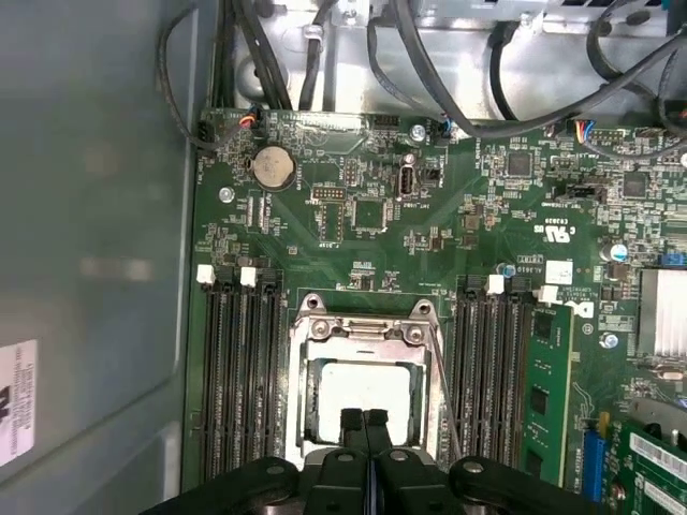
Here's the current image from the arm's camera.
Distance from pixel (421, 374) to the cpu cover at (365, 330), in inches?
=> Approximately 1.4 inches.
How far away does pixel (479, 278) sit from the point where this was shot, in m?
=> It's about 0.194 metres away.
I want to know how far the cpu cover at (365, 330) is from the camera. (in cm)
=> 20.7 centimetres.
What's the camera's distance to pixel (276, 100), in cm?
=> About 22.4 centimetres.
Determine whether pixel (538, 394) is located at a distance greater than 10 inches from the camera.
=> No.
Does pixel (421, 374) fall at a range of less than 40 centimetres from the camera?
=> Yes.
